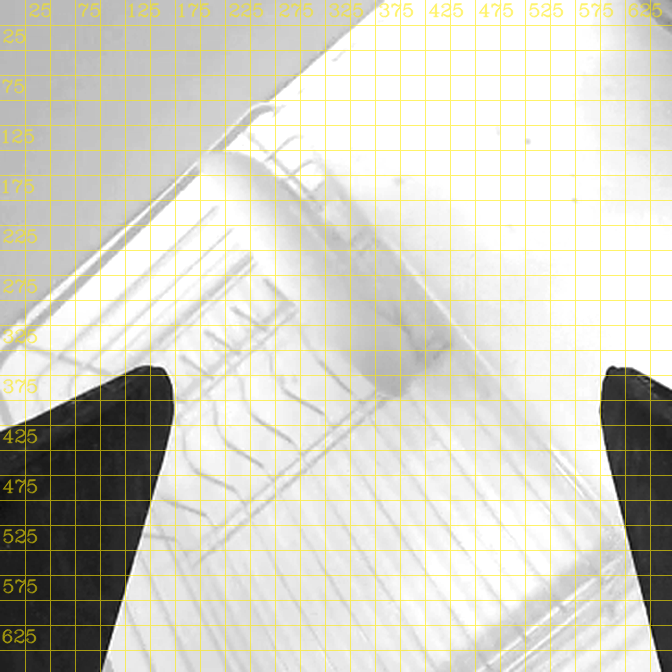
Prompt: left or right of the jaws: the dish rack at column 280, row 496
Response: left

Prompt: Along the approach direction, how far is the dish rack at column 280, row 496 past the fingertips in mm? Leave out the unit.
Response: 148

